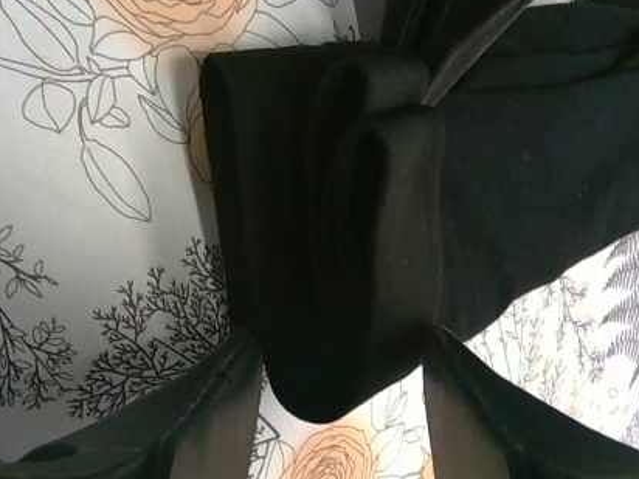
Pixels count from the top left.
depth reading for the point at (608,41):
213 mm
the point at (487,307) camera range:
200 mm
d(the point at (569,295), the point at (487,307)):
83 mm
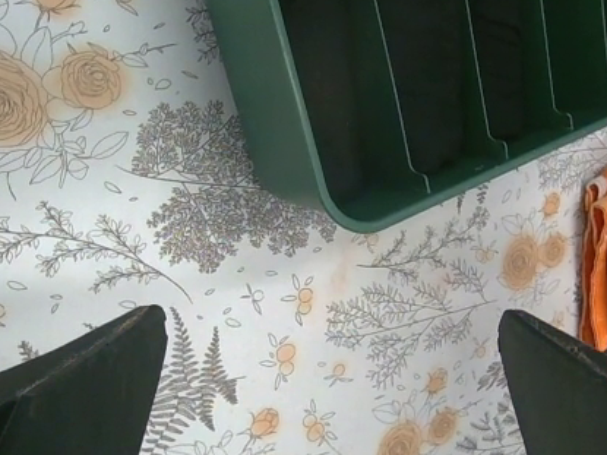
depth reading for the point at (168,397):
311 mm
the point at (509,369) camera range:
140 mm
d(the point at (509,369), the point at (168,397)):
219 mm
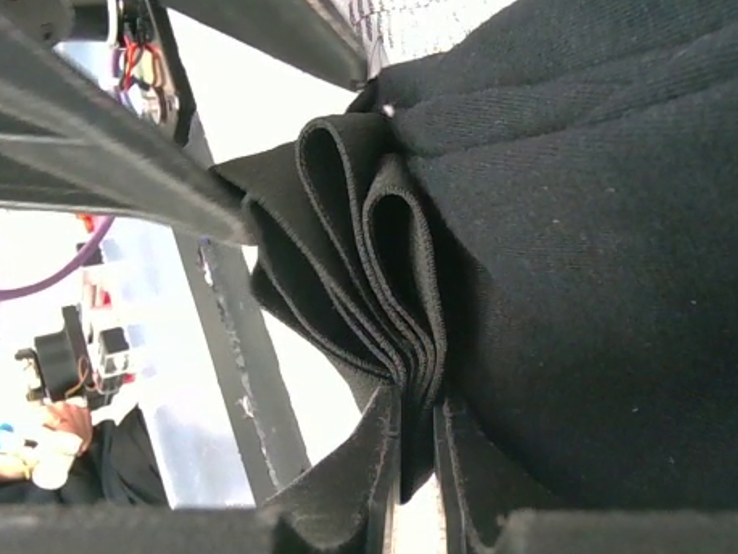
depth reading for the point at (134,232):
557 mm
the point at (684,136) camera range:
78 mm
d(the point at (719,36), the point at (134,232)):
538 mm
